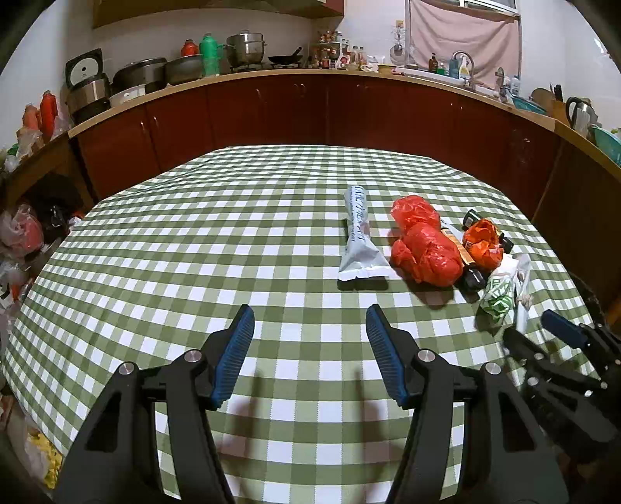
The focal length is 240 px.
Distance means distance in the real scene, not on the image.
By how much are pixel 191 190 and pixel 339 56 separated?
7.317ft

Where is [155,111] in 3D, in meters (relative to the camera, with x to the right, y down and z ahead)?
(-0.722, -0.648, 0.794)

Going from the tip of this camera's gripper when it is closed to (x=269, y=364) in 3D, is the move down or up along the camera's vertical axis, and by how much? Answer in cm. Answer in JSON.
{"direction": "down", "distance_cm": 4.1}

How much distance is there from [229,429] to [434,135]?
1.86m

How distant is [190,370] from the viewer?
66 mm

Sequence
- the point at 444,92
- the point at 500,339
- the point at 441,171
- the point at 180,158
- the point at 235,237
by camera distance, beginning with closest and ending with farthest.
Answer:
the point at 500,339, the point at 235,237, the point at 441,171, the point at 180,158, the point at 444,92

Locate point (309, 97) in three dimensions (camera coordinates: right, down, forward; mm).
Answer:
(-18, -1175, 1562)

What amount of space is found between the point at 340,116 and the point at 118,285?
2.00 metres

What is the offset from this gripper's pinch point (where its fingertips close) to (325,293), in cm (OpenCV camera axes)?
(1.1, -0.1, 6.0)

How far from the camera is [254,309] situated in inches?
7.08

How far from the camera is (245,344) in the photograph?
3.97 inches

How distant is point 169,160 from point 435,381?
127.8cm

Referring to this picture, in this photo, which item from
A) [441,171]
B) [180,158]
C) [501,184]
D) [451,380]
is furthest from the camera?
[501,184]

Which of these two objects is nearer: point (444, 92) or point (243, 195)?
point (243, 195)

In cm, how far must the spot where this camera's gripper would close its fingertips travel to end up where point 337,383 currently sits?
5.3

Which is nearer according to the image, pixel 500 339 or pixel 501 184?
pixel 500 339

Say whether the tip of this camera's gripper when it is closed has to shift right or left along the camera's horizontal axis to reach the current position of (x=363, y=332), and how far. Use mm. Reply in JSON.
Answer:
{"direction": "right", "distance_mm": 38}

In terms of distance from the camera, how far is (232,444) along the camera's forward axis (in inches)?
4.09

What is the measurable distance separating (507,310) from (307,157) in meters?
0.42

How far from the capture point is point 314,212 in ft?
0.91

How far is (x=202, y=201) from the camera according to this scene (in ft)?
1.00

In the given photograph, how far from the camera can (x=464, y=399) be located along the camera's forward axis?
0.06m

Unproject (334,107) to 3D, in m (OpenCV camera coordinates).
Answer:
(0.193, -1.197, 1.728)

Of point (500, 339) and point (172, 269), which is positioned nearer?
point (500, 339)

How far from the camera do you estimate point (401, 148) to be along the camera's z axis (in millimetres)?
1642

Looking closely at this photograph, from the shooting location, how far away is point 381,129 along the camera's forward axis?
1641 mm

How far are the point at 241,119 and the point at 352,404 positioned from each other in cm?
146.1
